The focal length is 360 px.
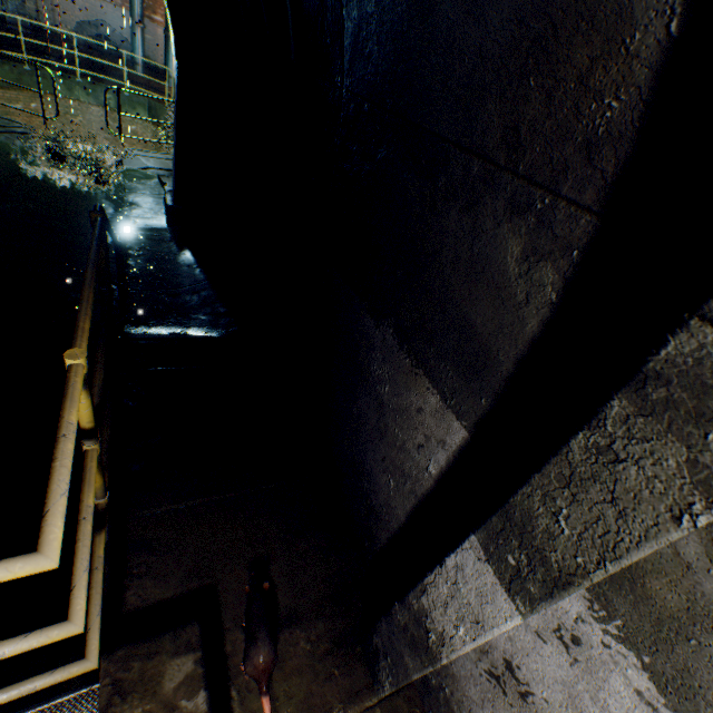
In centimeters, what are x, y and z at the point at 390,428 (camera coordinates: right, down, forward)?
(19, 41, 201)

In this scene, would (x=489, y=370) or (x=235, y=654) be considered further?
(x=235, y=654)

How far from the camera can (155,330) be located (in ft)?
14.5

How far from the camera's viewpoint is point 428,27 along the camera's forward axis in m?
1.36

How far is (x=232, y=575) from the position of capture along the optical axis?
2.00 m

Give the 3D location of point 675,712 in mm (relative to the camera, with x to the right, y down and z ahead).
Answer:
(830, 926, 927)

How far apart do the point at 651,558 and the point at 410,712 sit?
161 centimetres

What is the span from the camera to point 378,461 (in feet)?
7.01

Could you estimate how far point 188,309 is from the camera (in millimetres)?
4848

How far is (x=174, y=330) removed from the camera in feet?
14.7

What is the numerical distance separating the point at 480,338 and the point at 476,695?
1533 mm

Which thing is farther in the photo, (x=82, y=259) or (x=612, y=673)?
(x=82, y=259)

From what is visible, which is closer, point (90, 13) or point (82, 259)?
point (82, 259)

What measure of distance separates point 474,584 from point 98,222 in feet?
8.33

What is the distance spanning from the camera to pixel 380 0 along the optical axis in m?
1.58

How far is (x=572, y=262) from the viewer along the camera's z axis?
105 centimetres

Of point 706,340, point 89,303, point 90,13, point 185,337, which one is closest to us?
point 706,340

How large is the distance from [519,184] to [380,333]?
3.50 feet

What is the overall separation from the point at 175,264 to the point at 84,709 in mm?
5351

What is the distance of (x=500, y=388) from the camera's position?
4.40 ft

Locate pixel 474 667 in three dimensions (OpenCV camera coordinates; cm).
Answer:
(51, 134, 154)

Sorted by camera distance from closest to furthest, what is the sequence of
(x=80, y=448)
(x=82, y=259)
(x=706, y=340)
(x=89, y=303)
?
(x=706, y=340) → (x=89, y=303) → (x=80, y=448) → (x=82, y=259)

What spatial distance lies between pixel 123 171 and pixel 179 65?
150 inches
